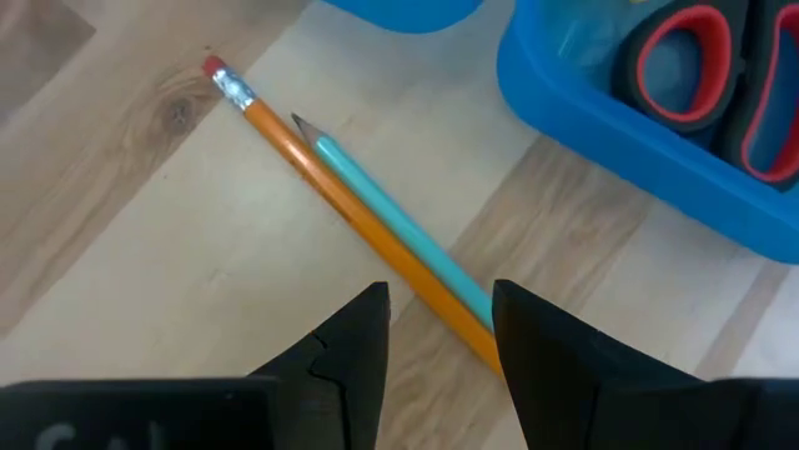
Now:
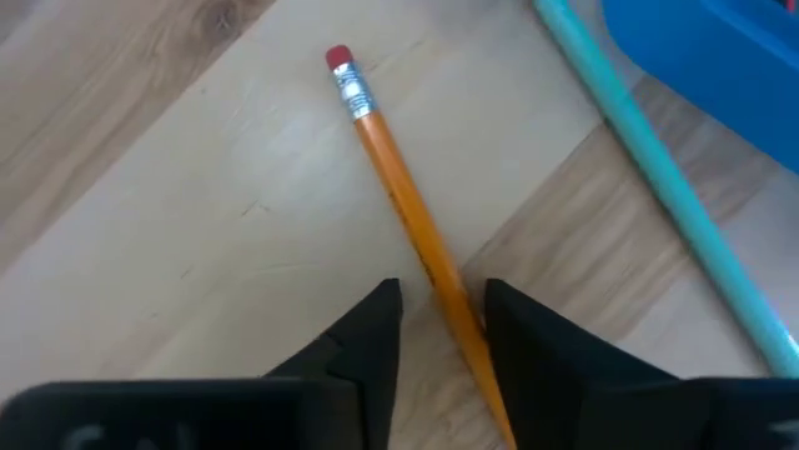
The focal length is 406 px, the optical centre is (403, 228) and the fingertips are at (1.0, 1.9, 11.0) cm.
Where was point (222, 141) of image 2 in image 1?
[192, 211]
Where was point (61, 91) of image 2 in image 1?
[39, 189]
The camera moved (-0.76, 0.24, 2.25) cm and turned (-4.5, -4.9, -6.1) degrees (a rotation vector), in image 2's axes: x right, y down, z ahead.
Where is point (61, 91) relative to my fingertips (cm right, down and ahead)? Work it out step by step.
Same point in image 1: (39, 189)
Lens distortion: small
Without the rotation = (39, 189) rotated by (4.5, 4.9, 6.1) degrees = (100, 126)
Disparity in x = 100 - 61 = 39 px
Pixels from centre = 100 - 403 = -303 px
Depth = (focal length * move right - pixels from centre * move ahead) / disparity = (406 * (-0.76) - (-303) * 2.25) / 39 = (-308.56 - (-681.75)) / 39 = 373.19 / 39 = 9.6 cm
Right of the camera ≈ -8.2 cm
Down from the camera ≈ -3.3 cm
From the fingertips = (right, down, depth) - fingertips = (-8.2, -3.3, 9.6) - (1.0, 1.9, 11.0) = (-9.2, -5.2, -1.4) cm
Between the fingers? no
